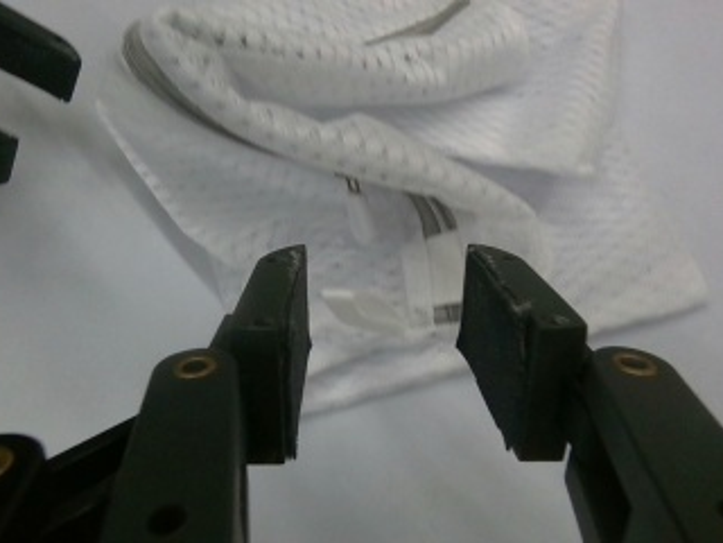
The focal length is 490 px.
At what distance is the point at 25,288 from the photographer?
0.196m

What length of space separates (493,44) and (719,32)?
98 millimetres

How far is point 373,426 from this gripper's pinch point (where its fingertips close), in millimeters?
61

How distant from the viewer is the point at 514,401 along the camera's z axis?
8.1cm

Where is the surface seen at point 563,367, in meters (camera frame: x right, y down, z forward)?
(0.031, 0.015, 0.076)

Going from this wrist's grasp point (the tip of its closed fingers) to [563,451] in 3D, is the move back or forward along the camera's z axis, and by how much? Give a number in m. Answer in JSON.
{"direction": "back", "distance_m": 0.032}

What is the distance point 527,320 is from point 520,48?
0.169m

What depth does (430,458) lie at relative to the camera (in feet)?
0.497

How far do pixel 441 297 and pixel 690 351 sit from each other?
80 millimetres

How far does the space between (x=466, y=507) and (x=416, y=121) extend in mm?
145

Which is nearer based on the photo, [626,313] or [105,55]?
[626,313]

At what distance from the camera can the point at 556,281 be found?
16.5 cm

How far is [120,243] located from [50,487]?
0.156 m

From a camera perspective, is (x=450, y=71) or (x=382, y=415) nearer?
(x=382, y=415)

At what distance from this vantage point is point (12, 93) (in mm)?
252

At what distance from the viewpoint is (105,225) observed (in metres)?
0.205

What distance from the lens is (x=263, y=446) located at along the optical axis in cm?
7.8

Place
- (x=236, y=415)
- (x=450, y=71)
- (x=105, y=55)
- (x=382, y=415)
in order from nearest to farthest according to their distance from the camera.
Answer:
(x=236, y=415)
(x=382, y=415)
(x=450, y=71)
(x=105, y=55)

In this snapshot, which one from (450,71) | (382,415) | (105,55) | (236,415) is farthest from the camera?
(105,55)

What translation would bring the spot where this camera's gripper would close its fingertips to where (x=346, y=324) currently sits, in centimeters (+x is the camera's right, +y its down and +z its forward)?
(-1.3, 0.9, 5.4)

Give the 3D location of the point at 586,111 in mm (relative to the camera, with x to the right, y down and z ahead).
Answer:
(89, -63, 193)

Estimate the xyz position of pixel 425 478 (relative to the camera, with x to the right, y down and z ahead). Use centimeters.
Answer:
(2.0, 6.3, 14.9)

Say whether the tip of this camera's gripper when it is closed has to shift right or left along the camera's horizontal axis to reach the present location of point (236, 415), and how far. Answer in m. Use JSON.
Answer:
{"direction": "left", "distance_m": 0.024}

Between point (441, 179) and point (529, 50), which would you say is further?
point (529, 50)

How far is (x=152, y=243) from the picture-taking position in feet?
0.650

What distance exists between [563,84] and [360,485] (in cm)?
17.3

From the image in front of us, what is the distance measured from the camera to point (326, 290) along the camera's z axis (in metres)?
0.168
